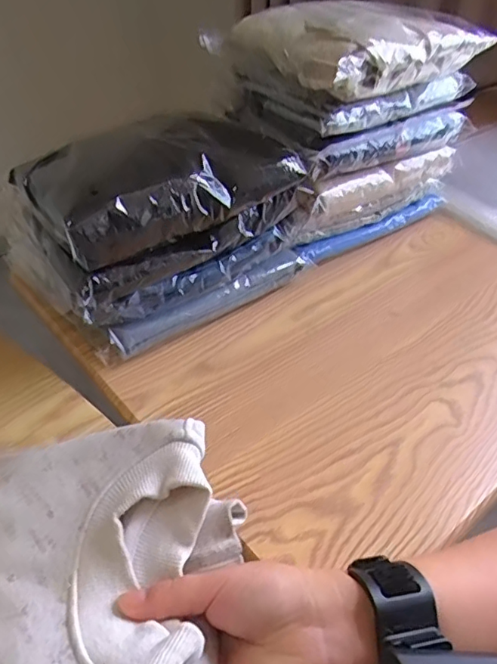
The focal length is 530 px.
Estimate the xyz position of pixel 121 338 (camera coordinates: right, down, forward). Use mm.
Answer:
(-127, 7, 533)

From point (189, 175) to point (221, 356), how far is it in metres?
0.184

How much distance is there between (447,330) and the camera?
586 mm

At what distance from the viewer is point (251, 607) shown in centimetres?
26.9

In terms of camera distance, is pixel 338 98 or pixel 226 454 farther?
pixel 338 98

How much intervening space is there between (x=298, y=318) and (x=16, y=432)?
31.4cm

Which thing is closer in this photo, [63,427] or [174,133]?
[63,427]

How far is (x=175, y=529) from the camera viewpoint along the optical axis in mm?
313

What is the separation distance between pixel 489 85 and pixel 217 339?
109.7 cm

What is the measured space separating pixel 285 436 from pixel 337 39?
39.7 centimetres

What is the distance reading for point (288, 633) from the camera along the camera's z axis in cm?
26.1

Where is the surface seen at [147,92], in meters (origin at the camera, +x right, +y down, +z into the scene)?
(-0.393, -0.930, 2.093)

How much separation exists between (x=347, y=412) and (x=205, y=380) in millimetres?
143

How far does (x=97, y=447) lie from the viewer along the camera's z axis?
1.172 ft

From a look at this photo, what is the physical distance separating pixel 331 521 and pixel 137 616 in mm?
182

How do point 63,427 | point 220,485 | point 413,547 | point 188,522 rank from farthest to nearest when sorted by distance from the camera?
1. point 63,427
2. point 220,485
3. point 413,547
4. point 188,522

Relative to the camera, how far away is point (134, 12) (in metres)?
1.927

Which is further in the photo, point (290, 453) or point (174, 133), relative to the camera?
point (174, 133)

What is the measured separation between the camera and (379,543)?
40.0cm

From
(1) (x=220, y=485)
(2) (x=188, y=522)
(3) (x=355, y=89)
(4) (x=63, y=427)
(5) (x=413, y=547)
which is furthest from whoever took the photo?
(3) (x=355, y=89)

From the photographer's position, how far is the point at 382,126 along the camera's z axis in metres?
0.627

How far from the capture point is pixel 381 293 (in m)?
0.635

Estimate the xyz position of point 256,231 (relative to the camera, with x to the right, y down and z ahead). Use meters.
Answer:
(0.009, -0.109, 0.581)
